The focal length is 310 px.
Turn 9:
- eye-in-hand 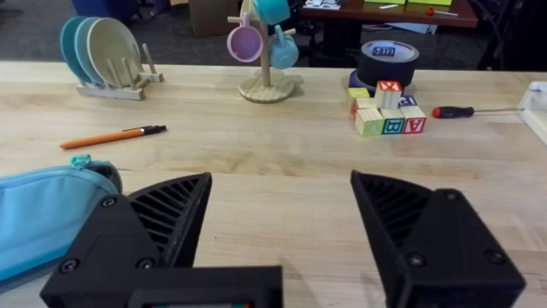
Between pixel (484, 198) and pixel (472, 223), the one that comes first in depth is pixel (472, 223).
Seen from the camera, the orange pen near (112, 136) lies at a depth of 45.9 cm.
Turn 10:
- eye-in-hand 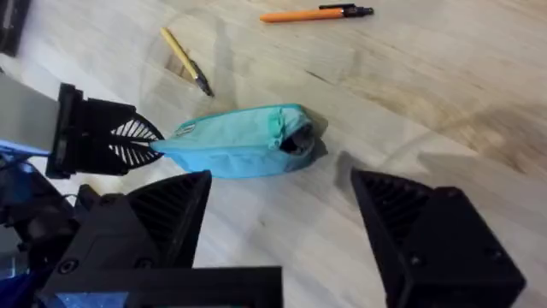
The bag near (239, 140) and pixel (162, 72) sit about 25.1 cm from each other.
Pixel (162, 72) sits 51.3 cm from the camera.
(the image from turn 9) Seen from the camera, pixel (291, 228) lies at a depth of 34.2 cm.
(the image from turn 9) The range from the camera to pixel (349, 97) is 50.7 cm.
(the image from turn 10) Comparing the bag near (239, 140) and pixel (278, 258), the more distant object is pixel (278, 258).
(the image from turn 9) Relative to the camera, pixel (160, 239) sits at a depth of 12.5 cm.
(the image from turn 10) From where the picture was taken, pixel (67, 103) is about 33.5 cm away.
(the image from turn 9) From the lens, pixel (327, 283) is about 29.4 cm away.
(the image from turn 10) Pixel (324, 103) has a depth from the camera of 38.6 cm.
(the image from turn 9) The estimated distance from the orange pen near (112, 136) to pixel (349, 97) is 36.7 cm.
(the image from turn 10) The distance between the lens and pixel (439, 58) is 32.4 cm.
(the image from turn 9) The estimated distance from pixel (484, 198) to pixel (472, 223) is 30.3 cm.
